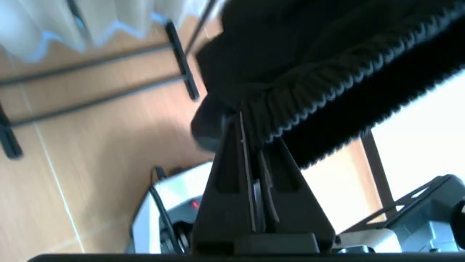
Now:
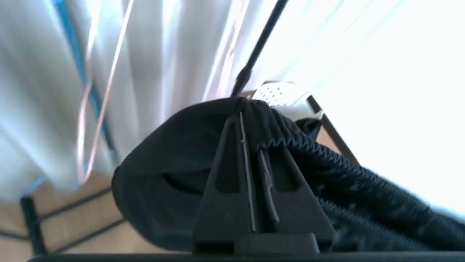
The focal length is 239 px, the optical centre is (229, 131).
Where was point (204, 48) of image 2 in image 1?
out of view
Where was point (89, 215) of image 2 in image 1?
[55, 91]
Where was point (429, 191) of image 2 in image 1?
[417, 124]
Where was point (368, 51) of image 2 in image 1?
out of view
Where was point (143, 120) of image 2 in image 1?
out of view
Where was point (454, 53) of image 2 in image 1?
out of view
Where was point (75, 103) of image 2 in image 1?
out of view
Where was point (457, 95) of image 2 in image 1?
out of view
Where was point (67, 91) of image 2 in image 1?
out of view
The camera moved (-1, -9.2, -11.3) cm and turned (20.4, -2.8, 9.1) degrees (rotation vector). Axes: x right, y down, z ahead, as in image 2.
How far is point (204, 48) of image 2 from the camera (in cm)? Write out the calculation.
Same point in image 1: out of view, so can't triangulate
Estimated depth: about 79.4 cm
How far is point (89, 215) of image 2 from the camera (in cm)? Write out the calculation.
Same point in image 1: (55, 91)
Lens distortion: small
With the camera's turn undone = (55, 91) rotated by (-20.4, 2.8, -9.1) degrees = (71, 204)
Parallax in x = 71 - 89 = -18 px
Pixels from centre = 71 - 229 = -158 px
Depth = (focal length * move right - pixels from centre * move ahead) / parallax = (239 * (-1) - (-158) * (-11.3)) / (-18) = (-239 - 1785.4) / (-18) = -2024.4 / (-18) = 112.5 cm
